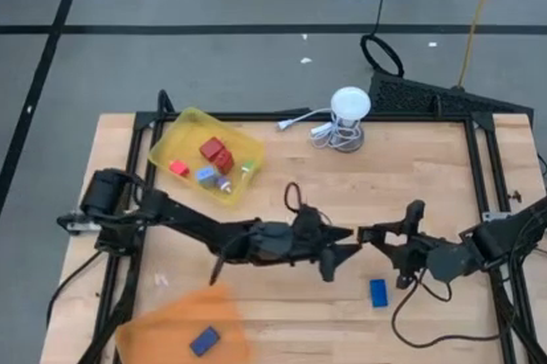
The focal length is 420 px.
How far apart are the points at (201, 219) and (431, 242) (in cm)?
42.9
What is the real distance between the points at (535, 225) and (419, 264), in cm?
20.9
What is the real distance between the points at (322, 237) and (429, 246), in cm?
22.2
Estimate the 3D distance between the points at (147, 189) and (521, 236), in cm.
64.2
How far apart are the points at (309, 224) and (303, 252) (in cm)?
6.2
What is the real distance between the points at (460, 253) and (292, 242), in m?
0.303
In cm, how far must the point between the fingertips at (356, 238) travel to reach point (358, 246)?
3.2
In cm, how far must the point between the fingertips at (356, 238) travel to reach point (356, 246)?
3.4
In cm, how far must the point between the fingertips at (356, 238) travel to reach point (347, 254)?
5.0
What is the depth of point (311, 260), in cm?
83.9
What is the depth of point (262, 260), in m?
0.806
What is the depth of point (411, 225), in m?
0.819
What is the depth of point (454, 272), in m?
0.699
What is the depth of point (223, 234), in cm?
78.4
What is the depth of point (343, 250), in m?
0.827
